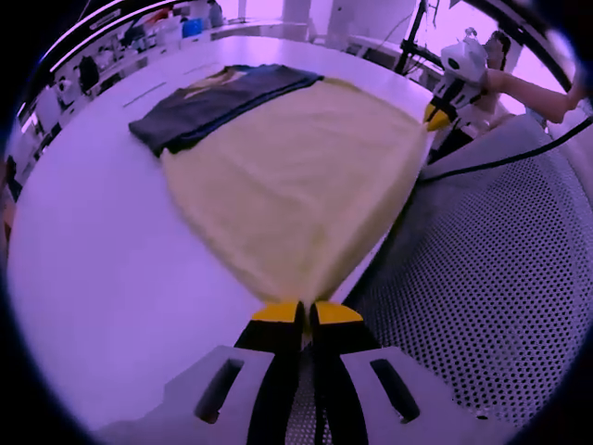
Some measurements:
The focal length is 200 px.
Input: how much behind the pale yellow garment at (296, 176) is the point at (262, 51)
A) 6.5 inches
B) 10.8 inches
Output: B)
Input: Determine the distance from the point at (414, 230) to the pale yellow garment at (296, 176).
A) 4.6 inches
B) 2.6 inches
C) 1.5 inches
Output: A)
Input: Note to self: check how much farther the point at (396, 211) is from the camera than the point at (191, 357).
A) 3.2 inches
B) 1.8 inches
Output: A)
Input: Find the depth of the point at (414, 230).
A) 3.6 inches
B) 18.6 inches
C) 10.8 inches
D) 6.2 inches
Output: D)
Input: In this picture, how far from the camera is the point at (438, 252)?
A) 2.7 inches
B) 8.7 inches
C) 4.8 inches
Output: C)
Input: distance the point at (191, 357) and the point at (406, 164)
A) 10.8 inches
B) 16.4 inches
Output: A)
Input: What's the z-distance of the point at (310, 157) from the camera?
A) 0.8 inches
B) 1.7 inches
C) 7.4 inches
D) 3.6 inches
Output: C)
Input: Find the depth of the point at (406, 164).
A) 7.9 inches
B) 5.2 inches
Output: A)
